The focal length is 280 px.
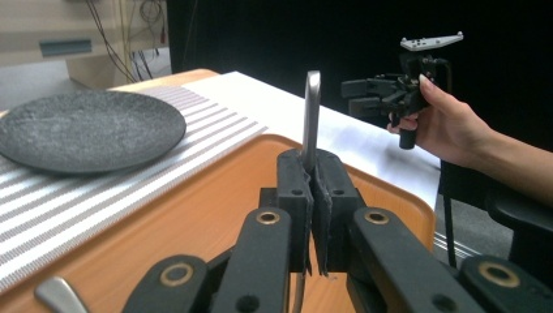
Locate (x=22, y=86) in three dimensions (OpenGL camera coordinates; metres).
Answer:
(-1.475, 0.401, -1.626)

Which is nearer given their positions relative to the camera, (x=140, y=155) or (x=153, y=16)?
(x=140, y=155)

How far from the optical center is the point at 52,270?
21.4cm

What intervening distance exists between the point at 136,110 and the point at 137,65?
144.6 cm

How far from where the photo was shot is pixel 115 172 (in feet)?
1.06

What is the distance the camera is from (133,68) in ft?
5.34

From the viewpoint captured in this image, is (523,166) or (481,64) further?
(481,64)

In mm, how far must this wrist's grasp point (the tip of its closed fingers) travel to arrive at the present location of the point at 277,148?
325

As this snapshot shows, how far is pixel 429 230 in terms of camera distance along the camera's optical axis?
0.33 meters

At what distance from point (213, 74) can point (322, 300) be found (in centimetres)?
60.0

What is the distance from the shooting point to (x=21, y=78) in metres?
1.70

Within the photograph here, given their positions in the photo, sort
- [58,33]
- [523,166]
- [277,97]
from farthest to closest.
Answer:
[58,33]
[277,97]
[523,166]

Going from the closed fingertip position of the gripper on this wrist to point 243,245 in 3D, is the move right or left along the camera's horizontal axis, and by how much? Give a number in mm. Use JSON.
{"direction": "left", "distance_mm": 17}

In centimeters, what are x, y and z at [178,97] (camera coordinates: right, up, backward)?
(-18.4, 10.9, -52.4)

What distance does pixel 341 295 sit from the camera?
0.808 feet

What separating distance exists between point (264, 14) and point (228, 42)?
0.29m

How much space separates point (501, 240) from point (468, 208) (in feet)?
0.69

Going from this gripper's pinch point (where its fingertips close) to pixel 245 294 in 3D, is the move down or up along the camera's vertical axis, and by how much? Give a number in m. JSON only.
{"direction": "down", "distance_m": 0.016}

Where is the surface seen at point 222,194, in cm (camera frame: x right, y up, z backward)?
(-6.3, -4.5, -32.5)

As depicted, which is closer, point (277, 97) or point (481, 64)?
point (277, 97)

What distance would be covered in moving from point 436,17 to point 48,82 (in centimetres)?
209.7

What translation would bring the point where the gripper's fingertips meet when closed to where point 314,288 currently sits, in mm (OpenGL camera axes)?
(23, -109, -134)

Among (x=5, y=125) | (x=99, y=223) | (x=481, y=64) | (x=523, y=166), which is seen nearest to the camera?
(x=99, y=223)

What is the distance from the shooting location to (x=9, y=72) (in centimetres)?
173.3

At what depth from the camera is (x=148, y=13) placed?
5.089ft

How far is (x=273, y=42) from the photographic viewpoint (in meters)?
1.40

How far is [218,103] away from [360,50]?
0.84 m
